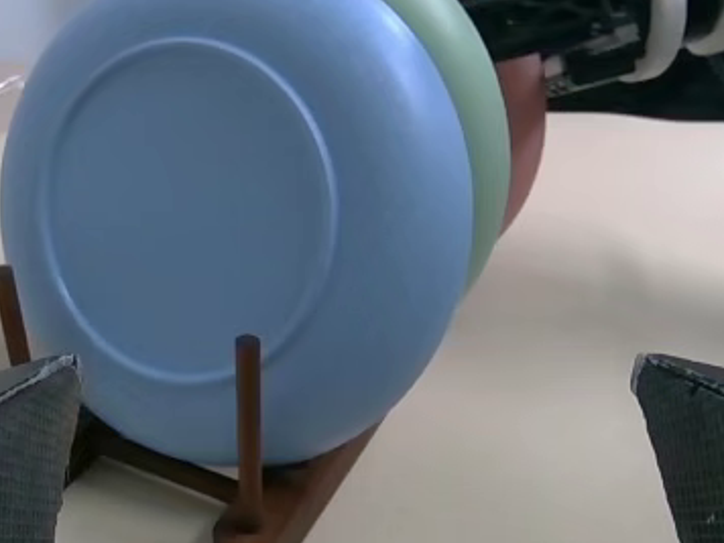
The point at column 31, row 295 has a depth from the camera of 0.28 metres.
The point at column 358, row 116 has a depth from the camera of 0.24 metres.
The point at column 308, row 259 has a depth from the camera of 0.25 metres.
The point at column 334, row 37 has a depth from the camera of 0.25 metres.
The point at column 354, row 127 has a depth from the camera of 0.24 metres.
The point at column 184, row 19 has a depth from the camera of 0.25 metres.
